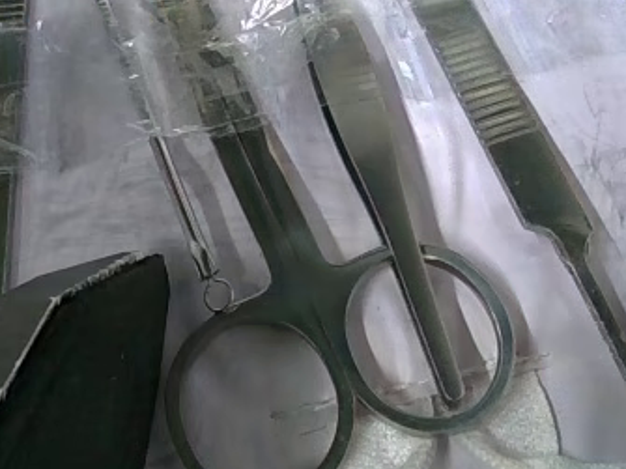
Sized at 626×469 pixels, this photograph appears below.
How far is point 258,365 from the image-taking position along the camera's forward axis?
0.104 meters

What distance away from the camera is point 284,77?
128 millimetres

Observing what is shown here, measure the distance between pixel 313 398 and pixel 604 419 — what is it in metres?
0.038

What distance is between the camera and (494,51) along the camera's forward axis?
0.418 ft

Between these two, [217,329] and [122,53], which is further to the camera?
[122,53]

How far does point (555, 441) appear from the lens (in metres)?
0.095

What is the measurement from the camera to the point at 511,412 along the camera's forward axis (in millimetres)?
97

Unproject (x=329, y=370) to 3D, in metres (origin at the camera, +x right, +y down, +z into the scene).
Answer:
(0.002, 0.019, 0.102)

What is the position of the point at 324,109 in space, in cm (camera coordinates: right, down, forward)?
(0.2, -2.1, 12.4)

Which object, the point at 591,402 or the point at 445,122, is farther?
the point at 445,122

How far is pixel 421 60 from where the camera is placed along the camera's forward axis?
128 mm

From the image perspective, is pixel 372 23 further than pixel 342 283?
Yes

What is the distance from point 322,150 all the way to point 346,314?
29 millimetres

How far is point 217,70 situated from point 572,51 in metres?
0.062

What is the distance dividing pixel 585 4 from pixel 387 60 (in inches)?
1.48

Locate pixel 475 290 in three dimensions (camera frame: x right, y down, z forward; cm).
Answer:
(2.3, 0.8, 10.6)

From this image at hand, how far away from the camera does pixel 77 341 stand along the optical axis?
0.073 m

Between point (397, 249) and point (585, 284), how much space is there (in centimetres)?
2.7

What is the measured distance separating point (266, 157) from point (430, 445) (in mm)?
51

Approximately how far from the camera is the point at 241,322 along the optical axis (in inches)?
4.20

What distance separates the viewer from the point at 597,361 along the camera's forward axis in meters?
0.099
